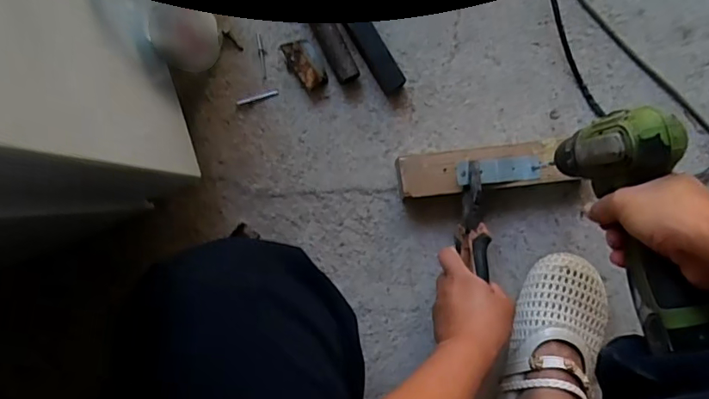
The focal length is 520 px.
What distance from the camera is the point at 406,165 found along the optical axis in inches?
22.60

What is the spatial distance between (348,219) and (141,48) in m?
0.283

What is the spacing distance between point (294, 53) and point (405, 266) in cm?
27.8

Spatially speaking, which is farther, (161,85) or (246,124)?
(246,124)

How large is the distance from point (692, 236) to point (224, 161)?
1.507 feet

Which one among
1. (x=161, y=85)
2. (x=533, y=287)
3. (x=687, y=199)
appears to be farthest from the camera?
(x=533, y=287)

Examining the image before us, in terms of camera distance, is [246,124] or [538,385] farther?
[246,124]

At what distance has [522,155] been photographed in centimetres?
58.2

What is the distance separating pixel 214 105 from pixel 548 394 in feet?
1.566

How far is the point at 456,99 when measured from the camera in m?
0.616

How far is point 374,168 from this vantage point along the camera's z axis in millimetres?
607

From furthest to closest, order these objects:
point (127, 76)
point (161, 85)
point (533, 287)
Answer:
point (533, 287) > point (161, 85) > point (127, 76)

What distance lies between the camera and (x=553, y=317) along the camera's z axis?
0.569 m

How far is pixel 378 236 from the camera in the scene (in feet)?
2.010

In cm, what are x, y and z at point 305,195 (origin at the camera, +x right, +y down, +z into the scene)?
(-5.7, -0.5, 60.4)

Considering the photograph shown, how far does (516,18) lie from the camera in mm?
619

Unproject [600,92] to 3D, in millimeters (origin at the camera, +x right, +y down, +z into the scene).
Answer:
(295, -129, 620)

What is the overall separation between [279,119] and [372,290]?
0.228 meters

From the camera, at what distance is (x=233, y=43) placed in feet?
1.948

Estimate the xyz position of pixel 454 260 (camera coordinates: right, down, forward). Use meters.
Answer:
(0.105, 0.064, 0.543)

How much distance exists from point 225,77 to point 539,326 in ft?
1.478

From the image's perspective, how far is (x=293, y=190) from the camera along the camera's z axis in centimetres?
60.3

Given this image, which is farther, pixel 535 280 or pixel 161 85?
pixel 535 280
